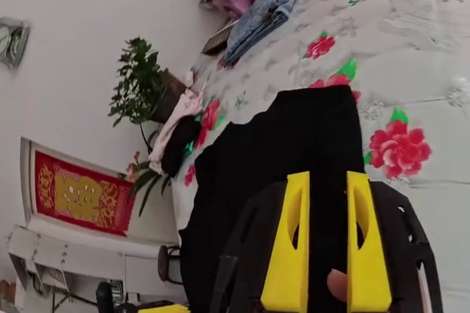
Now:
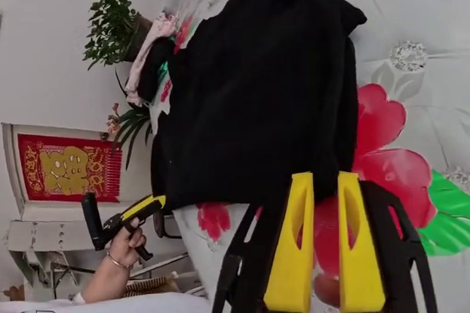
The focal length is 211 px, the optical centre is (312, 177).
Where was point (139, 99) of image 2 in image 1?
[162, 171]
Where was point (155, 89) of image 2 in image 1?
[179, 165]
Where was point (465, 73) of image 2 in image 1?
[455, 310]
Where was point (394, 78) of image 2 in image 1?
hidden
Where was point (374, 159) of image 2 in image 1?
out of view
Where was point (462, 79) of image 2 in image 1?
out of view
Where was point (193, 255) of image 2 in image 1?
out of view
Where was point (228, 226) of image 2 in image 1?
out of view
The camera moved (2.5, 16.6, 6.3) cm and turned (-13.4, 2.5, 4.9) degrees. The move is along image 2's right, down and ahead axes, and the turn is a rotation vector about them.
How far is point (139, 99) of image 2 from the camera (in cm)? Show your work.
Match in image 1: (162, 171)
Lens distortion: too large to triangulate
Estimated depth ≈ 64.0 cm
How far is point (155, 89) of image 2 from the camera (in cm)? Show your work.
Match in image 1: (179, 165)
Lens distortion: too large to triangulate
Estimated depth ≈ 61.8 cm
